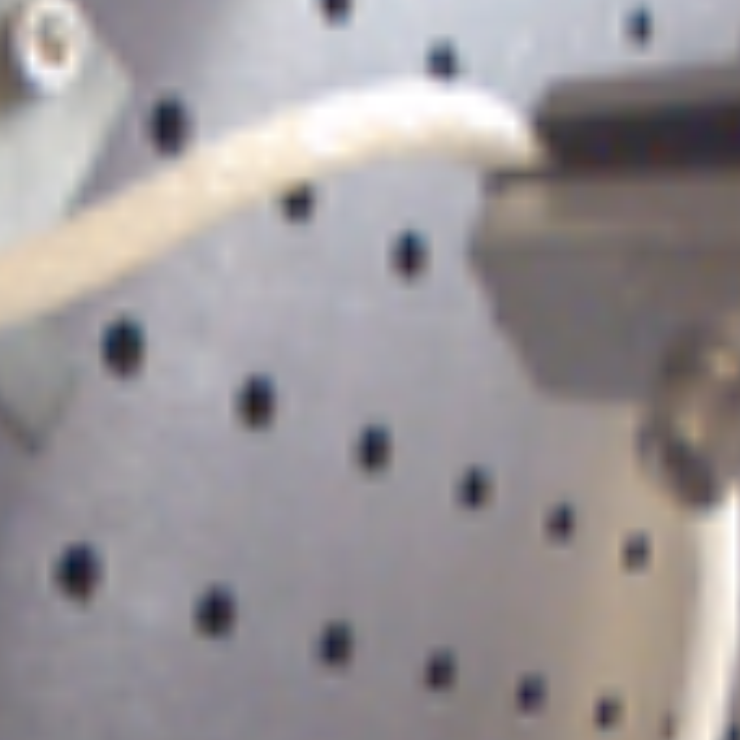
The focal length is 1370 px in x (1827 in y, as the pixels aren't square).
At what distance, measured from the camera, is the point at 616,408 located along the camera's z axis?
26.5 cm

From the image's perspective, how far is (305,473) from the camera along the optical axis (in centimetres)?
21.4

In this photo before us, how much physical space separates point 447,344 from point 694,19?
3.38 inches

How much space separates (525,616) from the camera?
251 mm

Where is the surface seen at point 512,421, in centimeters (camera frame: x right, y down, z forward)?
(2.6, 0.7, 24.5)

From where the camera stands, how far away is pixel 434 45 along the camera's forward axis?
22.6 centimetres

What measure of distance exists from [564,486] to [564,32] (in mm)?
64

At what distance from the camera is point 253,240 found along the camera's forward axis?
8.03 inches

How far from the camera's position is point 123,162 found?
7.42 inches

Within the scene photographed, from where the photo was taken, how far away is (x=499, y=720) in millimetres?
248

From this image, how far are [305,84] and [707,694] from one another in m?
0.098

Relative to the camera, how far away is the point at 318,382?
0.214 m

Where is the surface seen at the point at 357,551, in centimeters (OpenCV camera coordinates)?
(-0.2, 2.2, 22.2)

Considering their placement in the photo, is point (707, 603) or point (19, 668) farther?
point (19, 668)

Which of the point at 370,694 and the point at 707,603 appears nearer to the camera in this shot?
the point at 707,603

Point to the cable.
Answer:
[201, 214]
